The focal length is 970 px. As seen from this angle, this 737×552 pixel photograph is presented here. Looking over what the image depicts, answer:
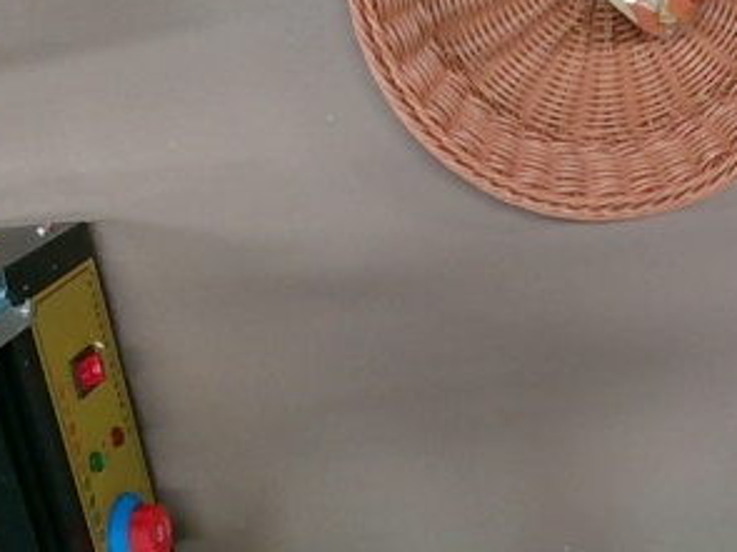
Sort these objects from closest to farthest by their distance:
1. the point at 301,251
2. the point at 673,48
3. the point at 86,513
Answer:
the point at 673,48, the point at 86,513, the point at 301,251

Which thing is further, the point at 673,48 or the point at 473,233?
the point at 473,233

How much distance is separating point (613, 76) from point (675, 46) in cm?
4.2

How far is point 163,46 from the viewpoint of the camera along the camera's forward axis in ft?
2.11

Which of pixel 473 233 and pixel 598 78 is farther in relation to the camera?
pixel 473 233

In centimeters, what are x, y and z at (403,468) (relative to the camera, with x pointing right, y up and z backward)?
(2.7, -14.1, -70.9)

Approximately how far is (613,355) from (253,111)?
29.0cm

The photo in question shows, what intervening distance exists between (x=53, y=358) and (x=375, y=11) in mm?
280

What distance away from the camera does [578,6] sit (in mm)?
586

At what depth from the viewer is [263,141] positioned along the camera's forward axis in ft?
2.14

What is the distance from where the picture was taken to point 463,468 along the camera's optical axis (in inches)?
27.66

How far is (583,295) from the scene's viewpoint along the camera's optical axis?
0.65m

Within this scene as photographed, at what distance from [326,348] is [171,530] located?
0.642ft

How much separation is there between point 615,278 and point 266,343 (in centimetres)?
24.7

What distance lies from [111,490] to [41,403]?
96 mm

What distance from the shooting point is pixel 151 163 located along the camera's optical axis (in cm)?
66.8

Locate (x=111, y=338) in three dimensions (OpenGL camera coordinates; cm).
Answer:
(-17.0, -4.4, -69.1)

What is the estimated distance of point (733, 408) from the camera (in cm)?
65.8

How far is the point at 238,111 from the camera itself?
25.54 inches

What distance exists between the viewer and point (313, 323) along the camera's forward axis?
0.69 metres

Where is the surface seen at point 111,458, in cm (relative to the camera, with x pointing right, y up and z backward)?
(-16.7, -12.2, -66.8)

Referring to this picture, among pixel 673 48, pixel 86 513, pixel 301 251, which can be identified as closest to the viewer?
pixel 673 48

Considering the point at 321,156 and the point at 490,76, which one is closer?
the point at 490,76
